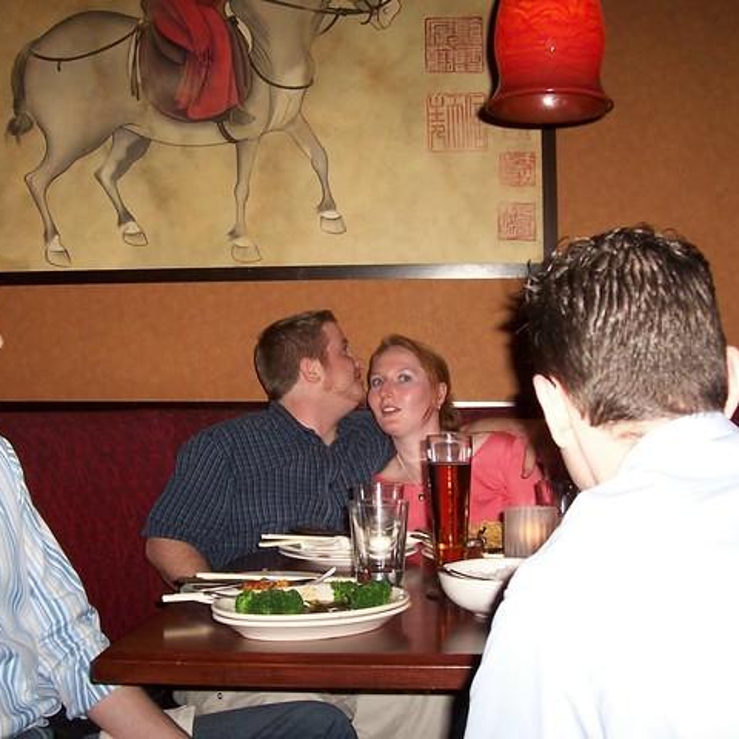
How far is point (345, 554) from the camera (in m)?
1.847
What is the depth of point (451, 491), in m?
1.815
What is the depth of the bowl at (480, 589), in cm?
150.5
